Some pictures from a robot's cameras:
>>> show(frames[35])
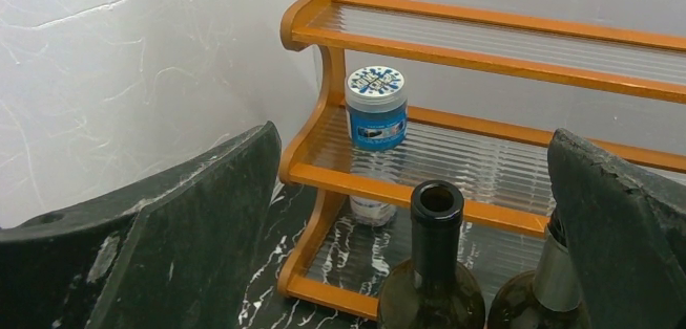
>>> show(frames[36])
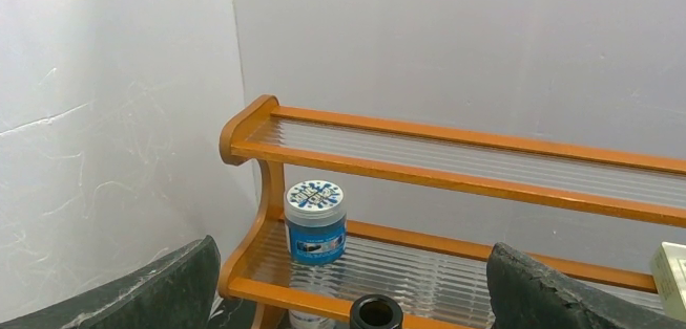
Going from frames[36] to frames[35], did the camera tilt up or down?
Down.
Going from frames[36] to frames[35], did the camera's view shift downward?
Yes.
